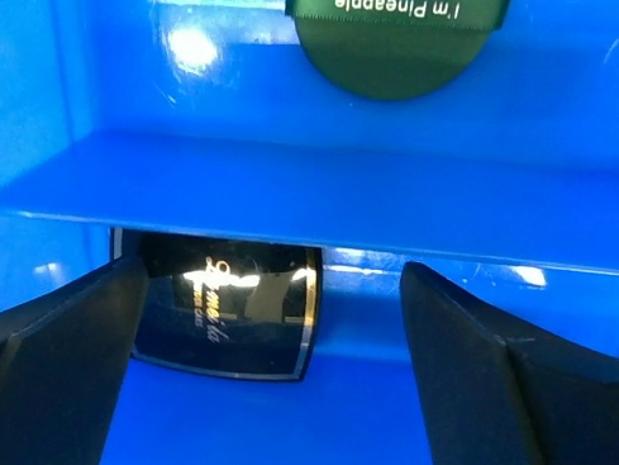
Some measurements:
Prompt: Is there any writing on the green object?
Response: Yes, it has white lettering on it.

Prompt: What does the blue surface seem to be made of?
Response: It seems to be made of smooth, shiny plastic.

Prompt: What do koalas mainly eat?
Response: Koalas mainly eat eucalyptus leaves.

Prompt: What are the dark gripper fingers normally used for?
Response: Grasping and holding objects.

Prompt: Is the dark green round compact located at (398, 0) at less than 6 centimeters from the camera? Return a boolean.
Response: False

